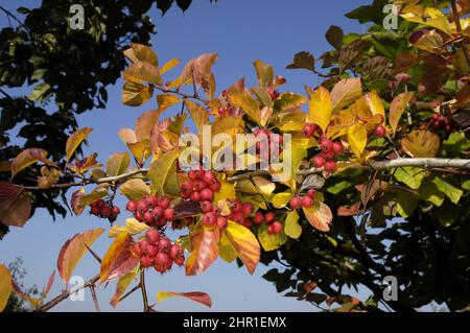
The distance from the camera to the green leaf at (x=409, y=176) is 88.7 centimeters.
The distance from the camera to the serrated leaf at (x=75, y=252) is 65.7 centimeters.
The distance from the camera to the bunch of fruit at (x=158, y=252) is 65.8 centimeters.
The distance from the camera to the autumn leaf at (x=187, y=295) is 63.6 centimeters.
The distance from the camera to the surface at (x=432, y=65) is 86.8 centimeters.
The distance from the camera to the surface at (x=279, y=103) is 86.5 centimeters.
